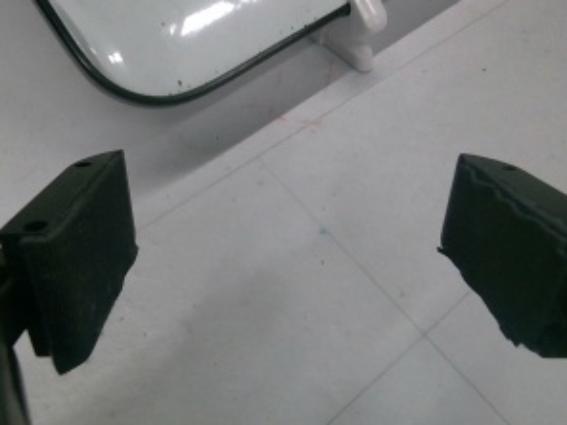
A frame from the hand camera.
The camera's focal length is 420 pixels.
Of the pair the surface at (359, 253) and the surface at (83, 81), the one farther out is the surface at (83, 81).
Of the surface at (207, 410) and the surface at (347, 224), the one with the larger depth is the surface at (347, 224).
The distance from the camera to the surface at (117, 39) comes out to 14 centimeters.
The estimated depth of the surface at (420, 92) from the camera is 19 centimeters.
The depth of the surface at (449, 58) is 21 centimeters.
